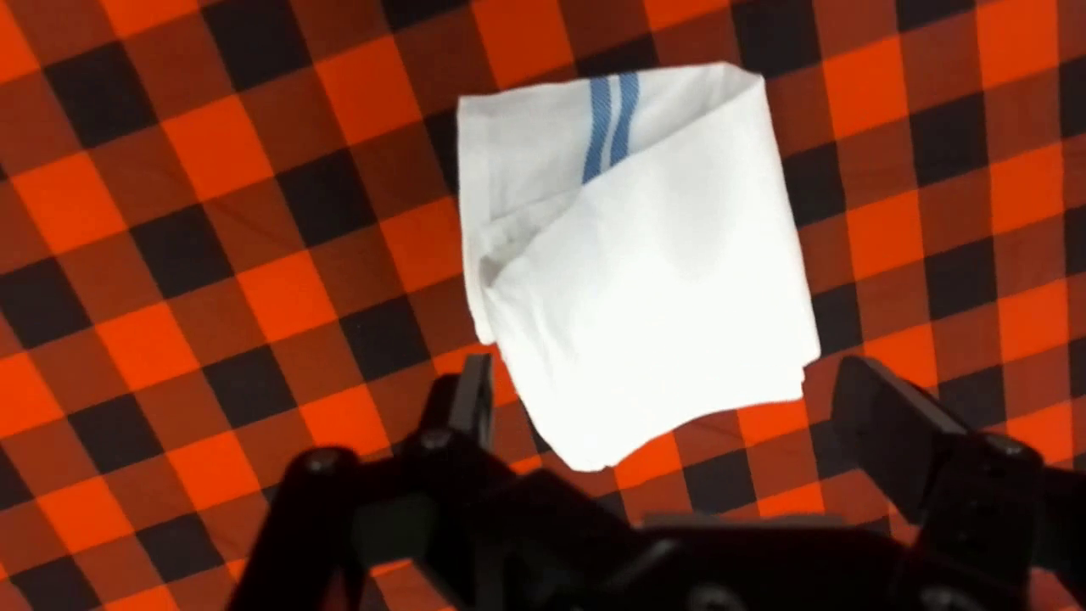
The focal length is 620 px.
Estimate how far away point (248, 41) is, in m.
0.289
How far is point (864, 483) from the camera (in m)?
0.388
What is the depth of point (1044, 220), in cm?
34.4
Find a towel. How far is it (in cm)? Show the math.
Position in the image: (635, 281)
Opposite edges: (594, 78), (666, 431)
Size in pixels = sqrt((666 - 594)^2 + (431 - 78)^2) = 360 px
Actual size: about 19.9 cm
Distance = focal length * actual size / size in pixels = 620 * 19.9 / 360 = 34.3 cm
